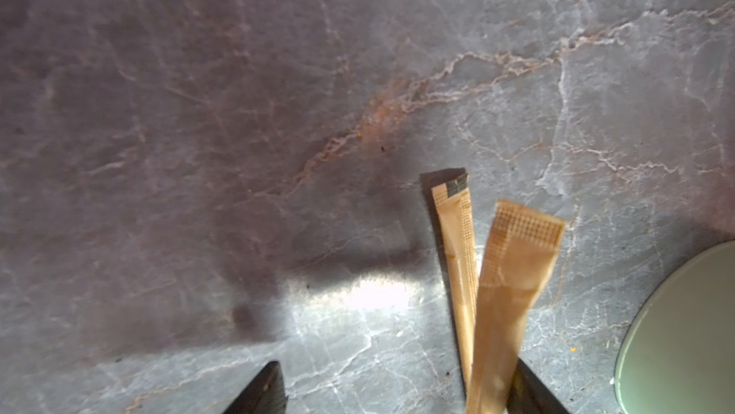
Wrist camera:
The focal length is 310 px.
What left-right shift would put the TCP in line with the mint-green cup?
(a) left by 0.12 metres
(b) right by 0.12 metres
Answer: (b) right by 0.12 metres
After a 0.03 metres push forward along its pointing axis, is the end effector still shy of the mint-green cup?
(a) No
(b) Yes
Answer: (a) No
